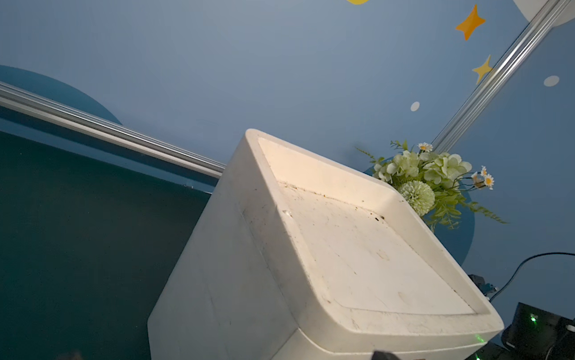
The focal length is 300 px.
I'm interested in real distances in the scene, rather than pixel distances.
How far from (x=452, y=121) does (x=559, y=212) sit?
0.948 ft

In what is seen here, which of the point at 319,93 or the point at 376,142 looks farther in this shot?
the point at 376,142

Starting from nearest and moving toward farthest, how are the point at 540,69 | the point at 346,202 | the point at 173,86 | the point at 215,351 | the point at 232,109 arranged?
1. the point at 215,351
2. the point at 346,202
3. the point at 173,86
4. the point at 232,109
5. the point at 540,69

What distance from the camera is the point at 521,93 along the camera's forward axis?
0.807 m

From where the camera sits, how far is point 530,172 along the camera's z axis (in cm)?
76.3

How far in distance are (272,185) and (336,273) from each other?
8.2cm

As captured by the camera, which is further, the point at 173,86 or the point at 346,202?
the point at 173,86

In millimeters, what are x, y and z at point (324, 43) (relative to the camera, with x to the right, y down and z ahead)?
(68, -259, 646)

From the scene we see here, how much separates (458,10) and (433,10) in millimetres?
63

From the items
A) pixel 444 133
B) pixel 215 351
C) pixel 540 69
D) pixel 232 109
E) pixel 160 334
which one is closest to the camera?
pixel 215 351

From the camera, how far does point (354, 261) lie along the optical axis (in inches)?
11.06

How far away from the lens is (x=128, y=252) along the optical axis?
0.414m

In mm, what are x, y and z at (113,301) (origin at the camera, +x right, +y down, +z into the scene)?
(-221, 145, 343)

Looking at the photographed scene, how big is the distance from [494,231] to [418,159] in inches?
11.46

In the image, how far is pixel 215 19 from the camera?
53.8 centimetres

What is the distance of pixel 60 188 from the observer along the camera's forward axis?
0.423 metres

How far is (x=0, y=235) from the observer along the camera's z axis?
1.021 ft

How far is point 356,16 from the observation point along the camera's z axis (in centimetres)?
64.2

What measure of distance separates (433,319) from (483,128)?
0.719 meters

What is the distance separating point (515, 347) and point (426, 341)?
14.45 inches

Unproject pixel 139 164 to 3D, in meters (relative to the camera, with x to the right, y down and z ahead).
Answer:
(-0.321, -0.030, 0.602)

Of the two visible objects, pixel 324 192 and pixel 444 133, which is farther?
pixel 444 133

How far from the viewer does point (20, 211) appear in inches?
13.87
